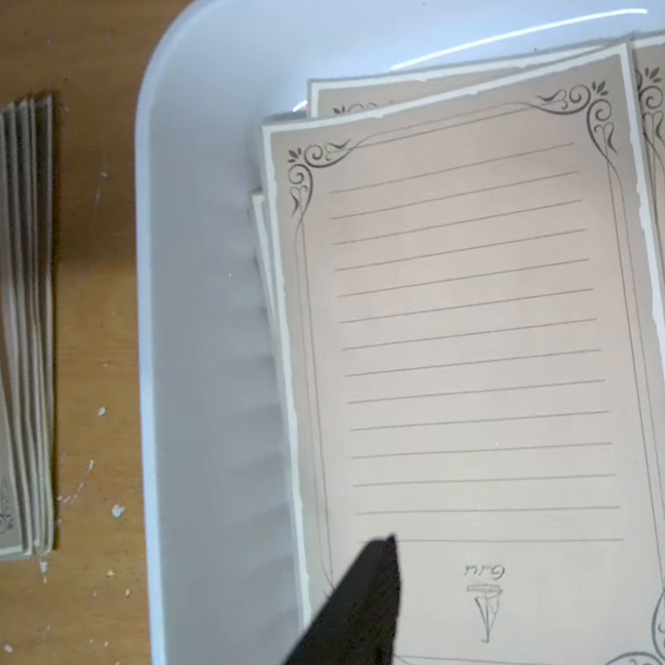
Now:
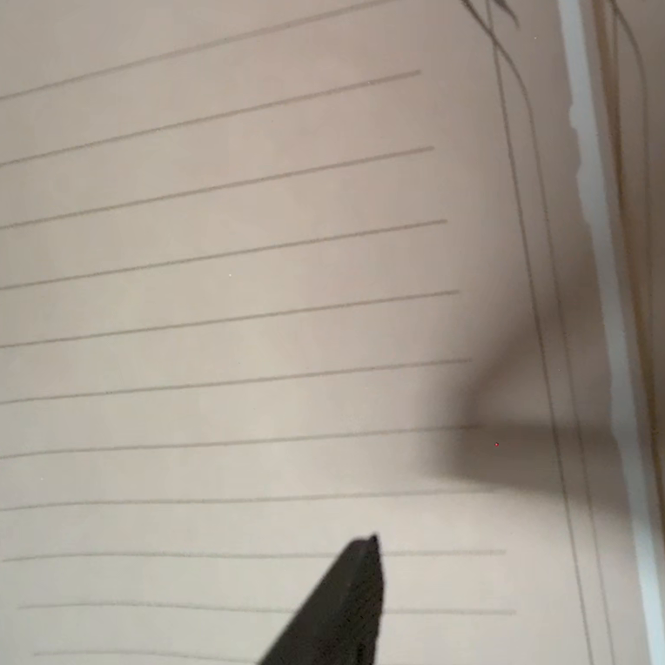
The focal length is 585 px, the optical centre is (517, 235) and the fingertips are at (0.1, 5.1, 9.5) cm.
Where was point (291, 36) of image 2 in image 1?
[525, 158]
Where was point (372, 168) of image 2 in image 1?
[555, 208]
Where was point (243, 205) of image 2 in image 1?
[496, 225]
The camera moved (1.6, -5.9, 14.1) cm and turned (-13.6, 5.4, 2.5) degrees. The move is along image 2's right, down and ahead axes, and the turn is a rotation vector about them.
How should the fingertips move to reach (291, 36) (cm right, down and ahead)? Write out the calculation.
Match in image 1: (525, 158)
Lens distortion: small
Corrected for the turn = (525, 158) rotated by (13.6, -5.4, -2.5) degrees = (461, 10)
Shift in x = 461 - 291 = 170 px
Pixels from centre = 461 - 517 = -56 px
Depth = (focal length · move right - pixels from centre · move ahead) / shift = (585 · 1.6 - (-56) · 14.1) / 170 = (936 - (-789.6)) / 170 = 1725.6 / 170 = 10.2 cm
Right of the camera ≈ -4.0 cm
Down from the camera ≈ -3.3 cm
Offset = (right, down, depth) - fingertips = (-4.0, -3.3, 10.2) - (0.1, 5.1, 9.5) = (-4.1, -8.4, 0.7) cm
Between the fingers? no
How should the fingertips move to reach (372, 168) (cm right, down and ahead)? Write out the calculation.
Match in image 1: (555, 208)
Lens distortion: small
Corrected for the turn = (555, 208) rotated by (13.6, -5.4, -2.5) degrees = (496, 64)
Shift in x = 496 - 372 = 124 px
Pixels from centre = 496 - 517 = -21 px
Depth = (focal length · move right - pixels from centre · move ahead) / shift = (585 · 1.6 - (-21) · 14.1) / 124 = (936 - (-296.1)) / 124 = 1232.1 / 124 = 9.9 cm
Right of the camera = (x - centre x) · depth / focal length = (372 - 517) · 9.9 / 585 = -2.5 cm
Down from the camera = (y - centre y) · depth / focal length = (168 - 235) · 9.9 / 585 = -1.1 cm
Offset = (right, down, depth) - fingertips = (-2.5, -1.1, 9.9) - (0.1, 5.1, 9.5) = (-2.6, -6.2, 0.4) cm
Between the fingers? no
